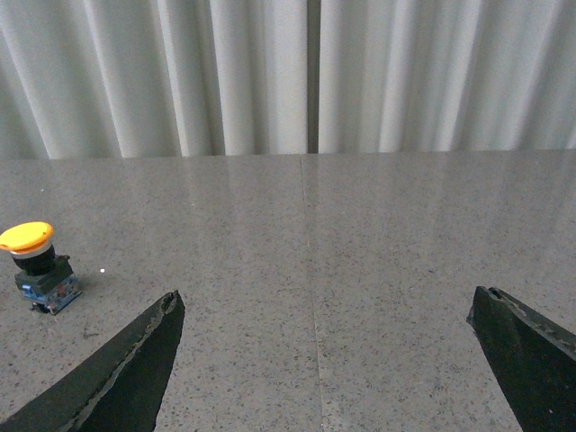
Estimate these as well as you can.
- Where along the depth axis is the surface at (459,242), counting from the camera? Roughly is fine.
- Approximately 42 cm.
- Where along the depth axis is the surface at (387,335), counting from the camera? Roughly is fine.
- Approximately 30 cm.
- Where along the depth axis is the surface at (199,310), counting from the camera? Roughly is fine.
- Approximately 33 cm.
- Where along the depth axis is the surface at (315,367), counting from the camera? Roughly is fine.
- Approximately 28 cm.
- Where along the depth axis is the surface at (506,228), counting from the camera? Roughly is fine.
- Approximately 45 cm.
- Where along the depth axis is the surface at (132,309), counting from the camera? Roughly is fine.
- Approximately 33 cm.
